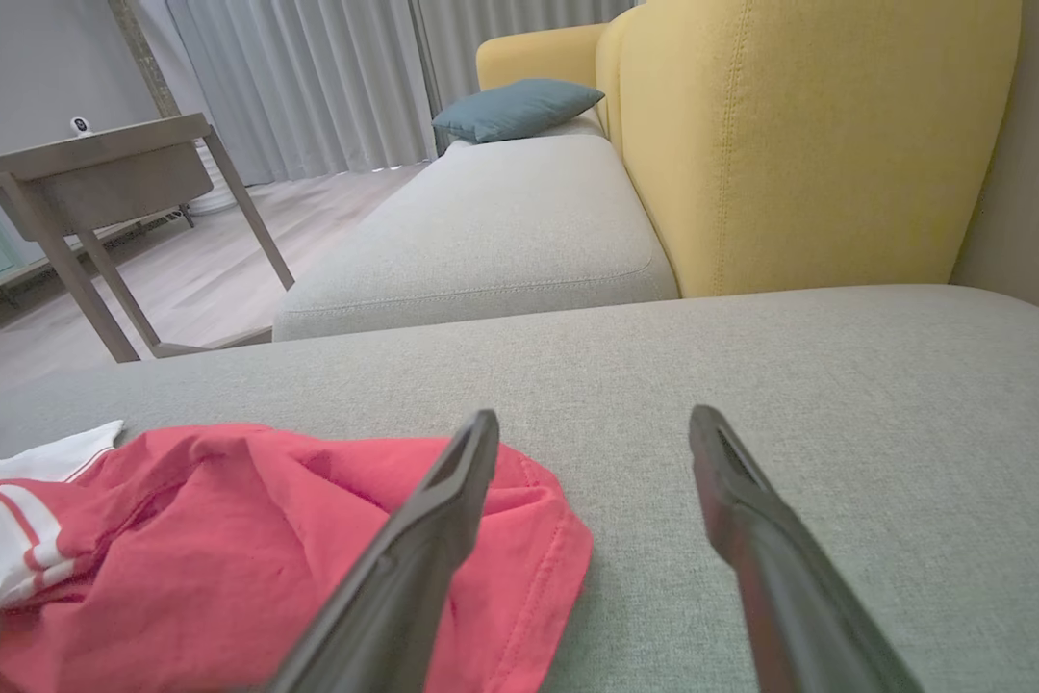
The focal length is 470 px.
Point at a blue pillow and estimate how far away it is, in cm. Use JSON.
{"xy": [511, 112], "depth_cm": 151.7}
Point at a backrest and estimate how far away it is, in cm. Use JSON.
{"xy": [801, 112], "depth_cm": 44.5}
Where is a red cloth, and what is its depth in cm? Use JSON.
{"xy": [220, 518], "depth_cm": 20.0}
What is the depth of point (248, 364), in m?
0.423
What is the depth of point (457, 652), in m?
0.170
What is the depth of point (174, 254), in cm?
221.0
